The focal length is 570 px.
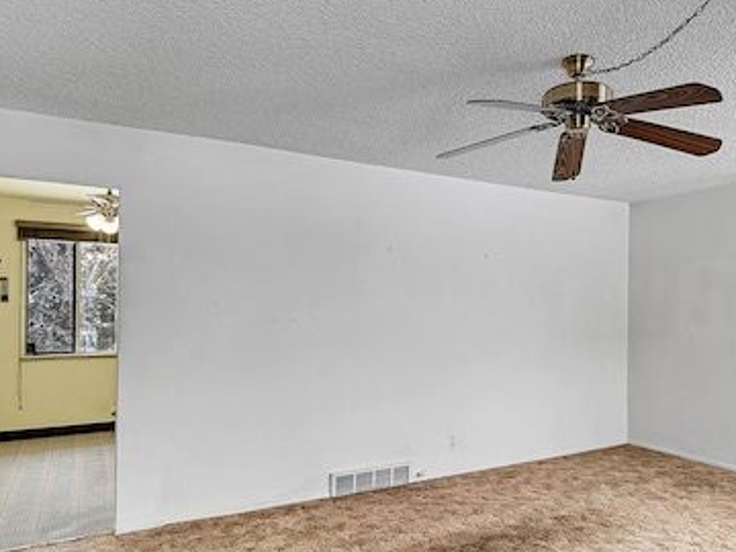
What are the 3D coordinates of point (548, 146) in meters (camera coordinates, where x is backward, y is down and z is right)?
(-3.69, -0.85, 1.20)

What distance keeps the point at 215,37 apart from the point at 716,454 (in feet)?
16.1

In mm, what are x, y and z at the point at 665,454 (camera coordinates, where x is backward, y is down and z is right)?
(-4996, 1679, 2802)

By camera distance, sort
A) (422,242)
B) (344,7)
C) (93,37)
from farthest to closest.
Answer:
(422,242) → (93,37) → (344,7)

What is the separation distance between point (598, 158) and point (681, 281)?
1879mm

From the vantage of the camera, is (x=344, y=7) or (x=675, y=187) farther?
(x=675, y=187)

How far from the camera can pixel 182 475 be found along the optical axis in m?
3.76

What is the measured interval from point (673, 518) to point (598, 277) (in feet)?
8.27

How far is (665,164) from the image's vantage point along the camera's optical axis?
13.2ft

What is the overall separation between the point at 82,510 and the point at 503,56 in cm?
387

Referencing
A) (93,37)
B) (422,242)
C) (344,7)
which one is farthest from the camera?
(422,242)

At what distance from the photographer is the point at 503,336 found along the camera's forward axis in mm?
4916

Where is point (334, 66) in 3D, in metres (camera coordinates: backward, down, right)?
(-2.67, -0.94, -0.13)

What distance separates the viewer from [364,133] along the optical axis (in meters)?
3.65

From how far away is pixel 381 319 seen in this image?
4.44 metres

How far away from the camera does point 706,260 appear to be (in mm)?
4788

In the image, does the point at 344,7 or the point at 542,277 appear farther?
the point at 542,277

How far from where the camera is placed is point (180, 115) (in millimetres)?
3489

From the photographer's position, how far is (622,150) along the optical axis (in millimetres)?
3715

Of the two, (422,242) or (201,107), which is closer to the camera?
(201,107)

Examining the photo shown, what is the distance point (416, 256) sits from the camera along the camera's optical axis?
4.59m

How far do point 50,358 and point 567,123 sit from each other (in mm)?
5823

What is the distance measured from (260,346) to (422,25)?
2.50 meters
